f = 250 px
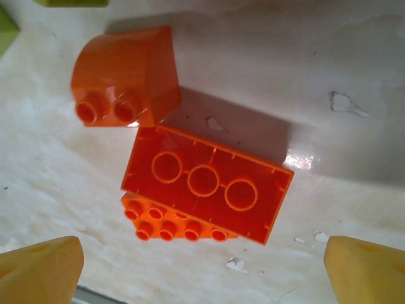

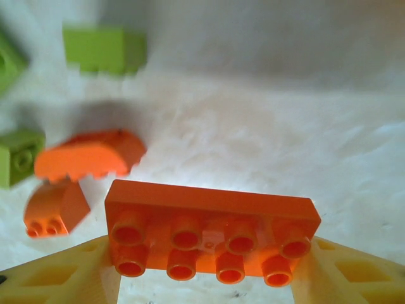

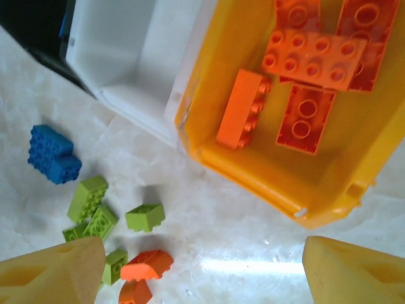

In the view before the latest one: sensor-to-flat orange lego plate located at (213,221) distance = 73 mm.
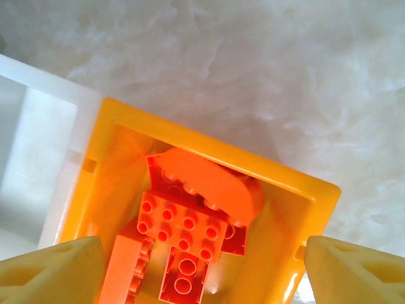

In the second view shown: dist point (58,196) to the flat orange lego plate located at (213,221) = 149 mm.
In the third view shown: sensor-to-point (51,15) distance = 284 mm.
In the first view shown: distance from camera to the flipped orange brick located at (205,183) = 103 mm.
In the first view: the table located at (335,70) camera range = 90 mm.
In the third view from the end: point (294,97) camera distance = 148 mm.
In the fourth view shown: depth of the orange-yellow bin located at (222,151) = 115 mm.
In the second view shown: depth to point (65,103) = 170 mm.
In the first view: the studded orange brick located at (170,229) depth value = 141 mm.
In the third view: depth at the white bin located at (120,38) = 235 mm.
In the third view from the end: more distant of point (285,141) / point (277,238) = Point (285,141).
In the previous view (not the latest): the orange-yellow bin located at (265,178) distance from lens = 196 mm.
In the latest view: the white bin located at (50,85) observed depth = 123 mm.
